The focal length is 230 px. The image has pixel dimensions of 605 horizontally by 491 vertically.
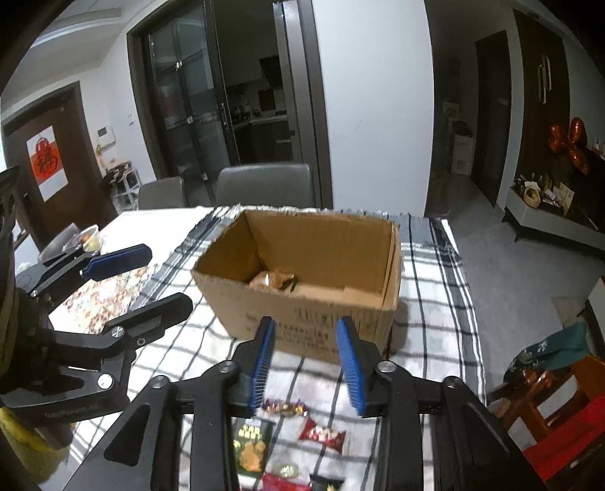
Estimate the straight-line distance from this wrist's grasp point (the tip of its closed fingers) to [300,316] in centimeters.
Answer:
10.4

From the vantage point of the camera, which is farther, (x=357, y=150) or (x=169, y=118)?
(x=169, y=118)

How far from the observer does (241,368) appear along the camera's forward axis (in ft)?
0.256

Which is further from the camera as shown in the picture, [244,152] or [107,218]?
[244,152]

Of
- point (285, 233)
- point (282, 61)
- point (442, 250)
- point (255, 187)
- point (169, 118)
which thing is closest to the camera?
point (285, 233)

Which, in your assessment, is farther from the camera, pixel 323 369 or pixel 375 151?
pixel 375 151

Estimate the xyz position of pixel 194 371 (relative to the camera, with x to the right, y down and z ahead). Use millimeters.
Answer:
(-176, 175, 307)

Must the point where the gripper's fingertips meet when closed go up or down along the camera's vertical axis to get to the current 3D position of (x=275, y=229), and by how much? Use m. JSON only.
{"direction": "up", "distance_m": 0.084}

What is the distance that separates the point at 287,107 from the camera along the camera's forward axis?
1.348m

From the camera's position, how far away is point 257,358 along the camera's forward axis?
3.45 inches

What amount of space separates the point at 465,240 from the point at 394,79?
1.344 meters

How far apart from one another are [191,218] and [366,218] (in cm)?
63.9

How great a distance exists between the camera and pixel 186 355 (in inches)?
13.02

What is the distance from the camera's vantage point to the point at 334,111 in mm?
1082

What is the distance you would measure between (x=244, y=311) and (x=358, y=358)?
0.679 ft

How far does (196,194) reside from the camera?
188.6cm

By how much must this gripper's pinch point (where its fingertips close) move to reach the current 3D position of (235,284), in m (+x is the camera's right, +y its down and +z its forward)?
(-0.074, -0.011, 0.102)

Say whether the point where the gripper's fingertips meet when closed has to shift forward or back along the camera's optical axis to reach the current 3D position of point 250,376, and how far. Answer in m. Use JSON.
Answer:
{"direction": "back", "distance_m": 0.054}

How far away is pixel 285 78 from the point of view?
120.2 cm

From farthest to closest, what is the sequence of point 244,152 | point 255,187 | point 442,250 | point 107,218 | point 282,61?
point 244,152
point 107,218
point 282,61
point 255,187
point 442,250

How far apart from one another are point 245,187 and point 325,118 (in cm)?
73.6

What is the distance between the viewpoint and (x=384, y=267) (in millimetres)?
341

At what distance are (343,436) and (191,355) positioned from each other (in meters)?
0.266

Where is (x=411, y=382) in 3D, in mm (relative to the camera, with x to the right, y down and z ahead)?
(36, 42, 66)

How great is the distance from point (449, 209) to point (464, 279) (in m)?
1.446

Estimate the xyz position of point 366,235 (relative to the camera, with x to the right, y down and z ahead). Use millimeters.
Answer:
(84, -34, 313)

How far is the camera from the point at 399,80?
0.855 metres
